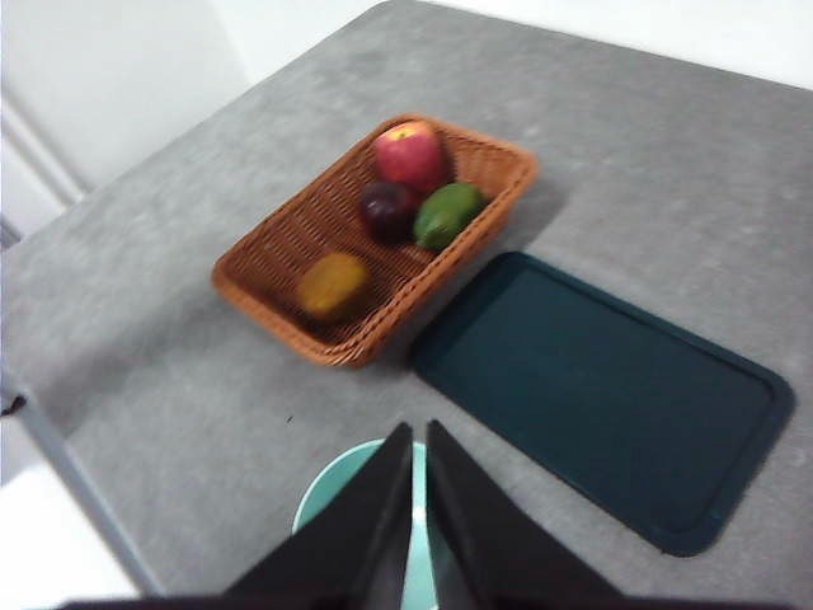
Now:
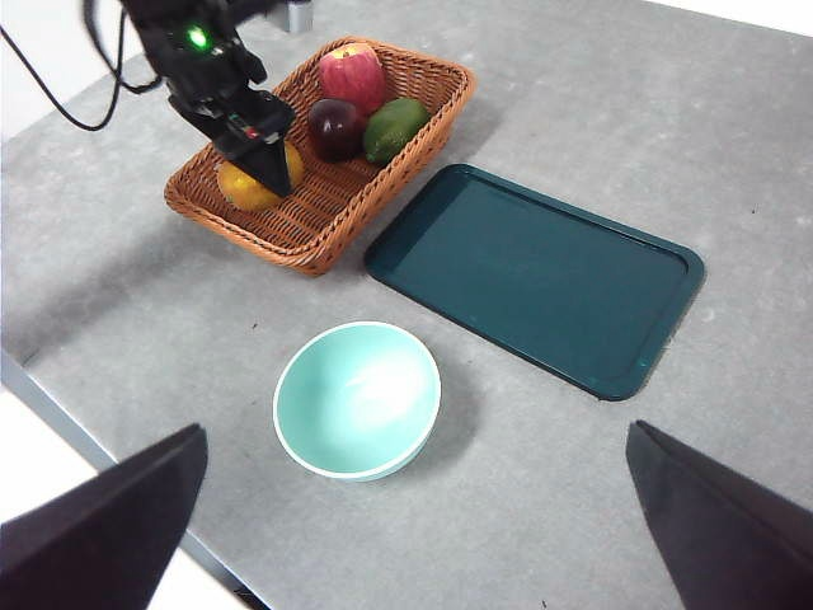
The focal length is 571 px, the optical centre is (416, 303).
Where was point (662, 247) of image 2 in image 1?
[743, 367]
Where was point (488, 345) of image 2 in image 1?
[536, 468]
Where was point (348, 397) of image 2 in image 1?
hidden
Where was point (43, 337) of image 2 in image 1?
[86, 413]
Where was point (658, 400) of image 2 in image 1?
[733, 562]
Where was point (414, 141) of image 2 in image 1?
[467, 232]
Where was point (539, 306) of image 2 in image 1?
[596, 427]
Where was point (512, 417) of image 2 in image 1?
hidden
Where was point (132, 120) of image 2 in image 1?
[194, 187]
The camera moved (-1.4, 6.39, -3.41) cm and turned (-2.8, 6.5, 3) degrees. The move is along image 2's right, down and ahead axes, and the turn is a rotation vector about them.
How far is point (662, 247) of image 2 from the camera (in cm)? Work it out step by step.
Match in image 1: (743, 367)
Lens distortion: small
With the camera's turn undone = (743, 367) rotated by (2.8, -6.5, -3) degrees = (663, 322)
Parallax in y = 322 - 247 = 75 px
Pixels from centre = 322 - 303 = 19 px
Depth = (focal length × move down - pixels from centre × move ahead) / parallax = (571 × 6.39 - 19 × (-3.41)) / 75 = (3648.69 - (-64.79)) / 75 = 3713.48 / 75 = 49.5 cm
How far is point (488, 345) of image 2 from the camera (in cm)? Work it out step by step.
Match in image 1: (536, 468)
Lens distortion: small
With the camera's turn undone = (536, 468) rotated by (2.8, -6.5, -3) degrees = (476, 431)
Parallax in y = 431 - 345 = 86 px
Pixels from centre = 431 - 303 = 128 px
Depth = (focal length × move down - pixels from centre × move ahead) / parallax = (571 × 6.39 - 128 × (-3.41)) / 86 = (3648.69 - (-436.48)) / 86 = 4085.17 / 86 = 47.5 cm
